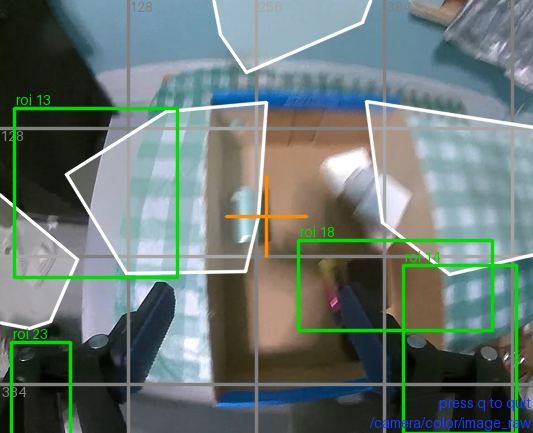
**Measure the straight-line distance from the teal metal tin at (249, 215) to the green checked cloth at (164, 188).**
13.0 cm

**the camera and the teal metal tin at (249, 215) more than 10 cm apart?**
yes

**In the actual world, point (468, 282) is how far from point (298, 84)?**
70.3 cm

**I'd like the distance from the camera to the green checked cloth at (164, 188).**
34.6 cm

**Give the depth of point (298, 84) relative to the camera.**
77.0 cm

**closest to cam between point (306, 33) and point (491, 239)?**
point (491, 239)

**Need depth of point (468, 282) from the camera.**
32.8 cm

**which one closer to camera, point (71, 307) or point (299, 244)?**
point (299, 244)

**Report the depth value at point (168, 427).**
63.3 cm

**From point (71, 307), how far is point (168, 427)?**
65.2 cm

